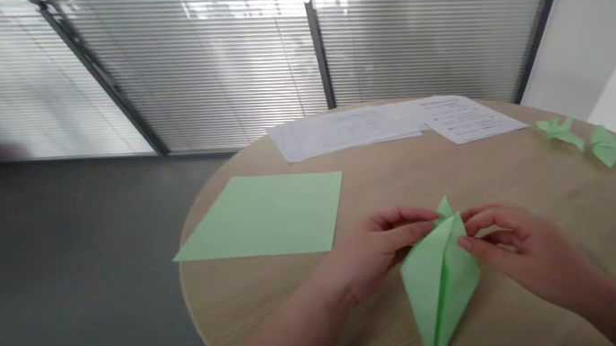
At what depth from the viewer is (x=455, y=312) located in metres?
0.266

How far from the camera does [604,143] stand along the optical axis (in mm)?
418

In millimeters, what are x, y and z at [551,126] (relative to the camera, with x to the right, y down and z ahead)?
(487, -119, 471)

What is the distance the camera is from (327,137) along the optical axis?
25.89 inches

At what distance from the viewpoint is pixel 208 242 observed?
0.461 m

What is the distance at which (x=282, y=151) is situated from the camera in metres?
0.644

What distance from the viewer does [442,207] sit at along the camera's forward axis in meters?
0.296

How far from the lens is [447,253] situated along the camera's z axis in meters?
0.264

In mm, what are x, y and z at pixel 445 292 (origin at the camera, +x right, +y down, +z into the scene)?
(127, 150, 267)

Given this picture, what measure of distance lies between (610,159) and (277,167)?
2.023 feet

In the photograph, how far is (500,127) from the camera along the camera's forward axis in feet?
1.890

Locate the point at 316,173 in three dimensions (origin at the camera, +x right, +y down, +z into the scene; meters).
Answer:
(0.017, 0.002, 0.552)

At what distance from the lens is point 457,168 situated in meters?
0.474

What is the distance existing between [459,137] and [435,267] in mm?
425

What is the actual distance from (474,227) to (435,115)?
524 mm

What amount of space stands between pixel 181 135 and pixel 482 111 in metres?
2.126
